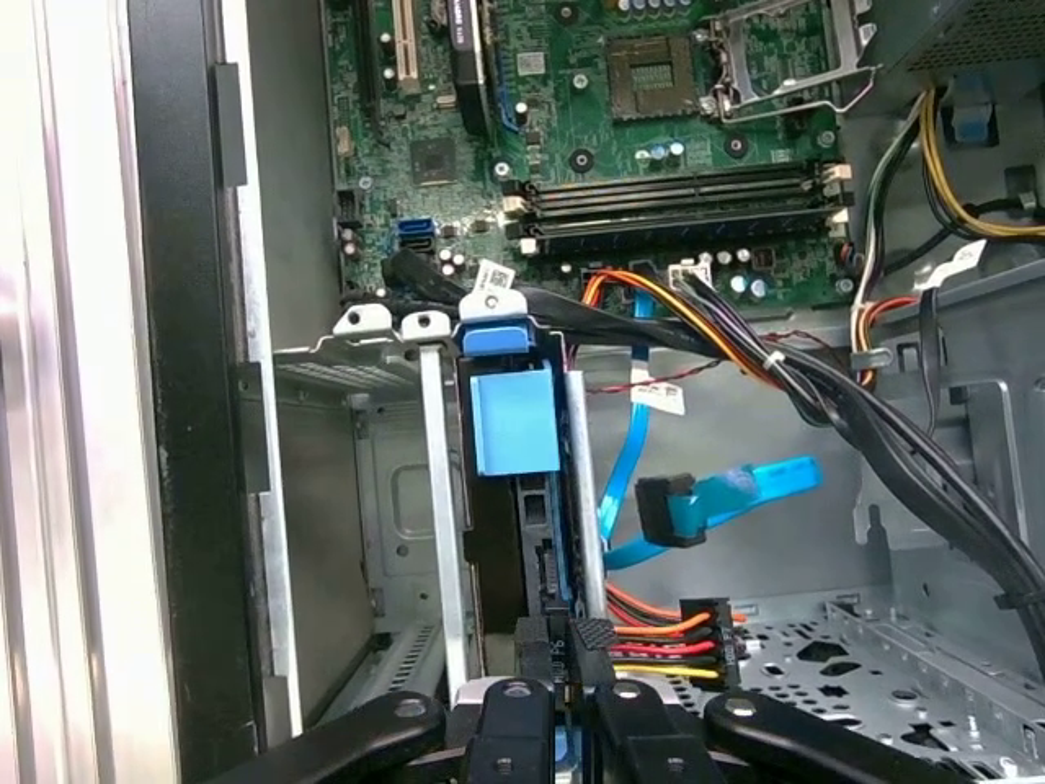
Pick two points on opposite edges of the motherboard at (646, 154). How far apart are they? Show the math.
Real span ≈ 24.2 cm
Opposite edges: (335, 154), (838, 154)
Span in pixels = 838 − 335 = 503 px
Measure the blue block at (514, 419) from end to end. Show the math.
Real span ≈ 2.6 cm
Opposite edges: (510, 372), (519, 475)
Span in pixels = √((519 − 510)² + (475 − 372)²) = 103 px
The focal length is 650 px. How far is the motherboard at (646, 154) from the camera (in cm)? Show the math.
Depth = focal length × real span ÷ span in pixels = 650 × 24.2 ÷ 503 = 31.3 cm
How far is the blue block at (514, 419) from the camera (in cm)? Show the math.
Depth = focal length × real span ÷ span in pixels = 650 × 2.6 ÷ 103 = 16.4 cm
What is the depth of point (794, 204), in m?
0.303
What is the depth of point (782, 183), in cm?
30.2
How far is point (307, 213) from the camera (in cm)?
26.7
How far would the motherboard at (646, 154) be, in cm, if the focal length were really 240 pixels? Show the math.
Depth = focal length × real span ÷ span in pixels = 240 × 24.2 ÷ 503 = 11.5 cm
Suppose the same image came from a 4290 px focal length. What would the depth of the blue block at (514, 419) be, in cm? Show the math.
Depth = focal length × real span ÷ span in pixels = 4290 × 2.6 ÷ 103 = 108.3 cm
